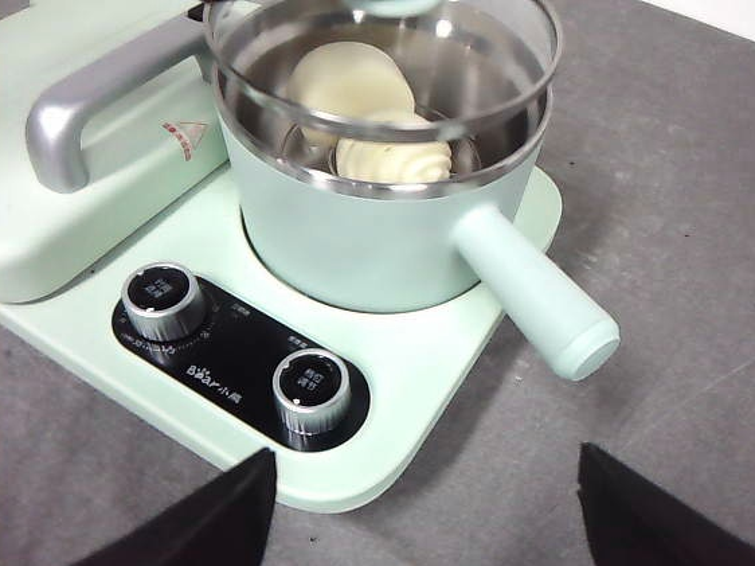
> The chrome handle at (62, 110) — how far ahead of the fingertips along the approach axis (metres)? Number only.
0.181
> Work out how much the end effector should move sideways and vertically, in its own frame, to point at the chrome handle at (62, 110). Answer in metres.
left: 0.162 / up: 0.061
